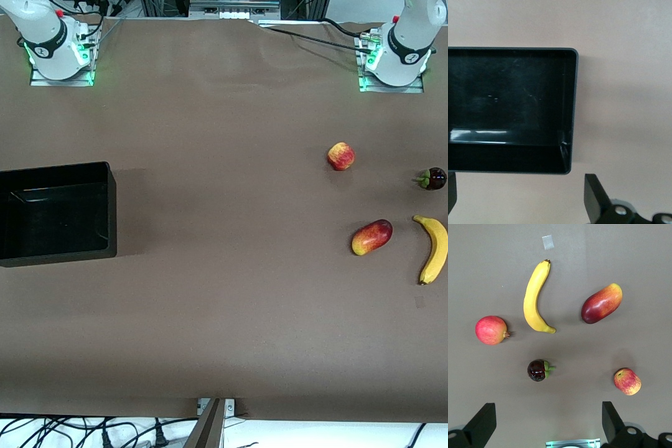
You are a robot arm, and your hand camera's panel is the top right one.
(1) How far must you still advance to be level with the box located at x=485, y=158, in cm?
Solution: ~29.0 centimetres.
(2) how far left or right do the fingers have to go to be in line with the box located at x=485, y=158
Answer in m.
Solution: 0.095 metres left.
